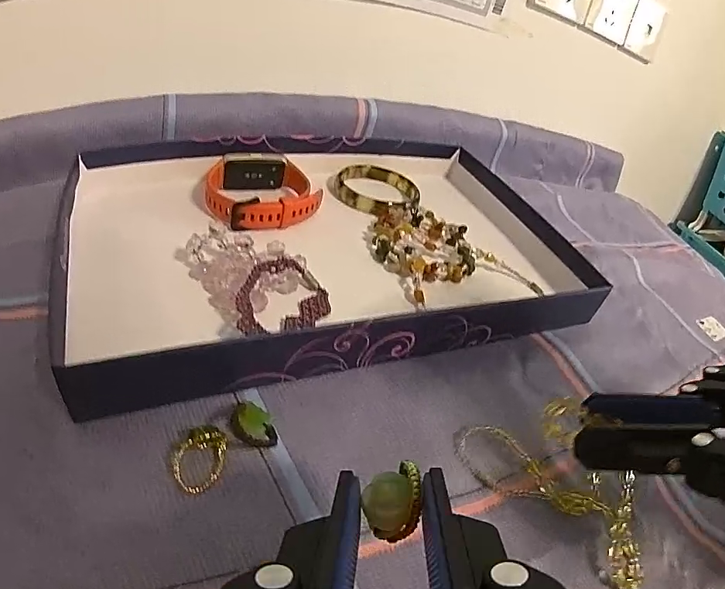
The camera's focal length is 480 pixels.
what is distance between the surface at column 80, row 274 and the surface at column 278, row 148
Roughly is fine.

164 millimeters

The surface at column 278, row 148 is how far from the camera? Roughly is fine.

323 millimeters

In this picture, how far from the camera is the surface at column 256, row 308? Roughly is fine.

220 millimeters

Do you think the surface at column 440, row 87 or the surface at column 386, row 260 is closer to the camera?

The surface at column 386, row 260

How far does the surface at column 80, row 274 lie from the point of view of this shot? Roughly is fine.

213 millimeters

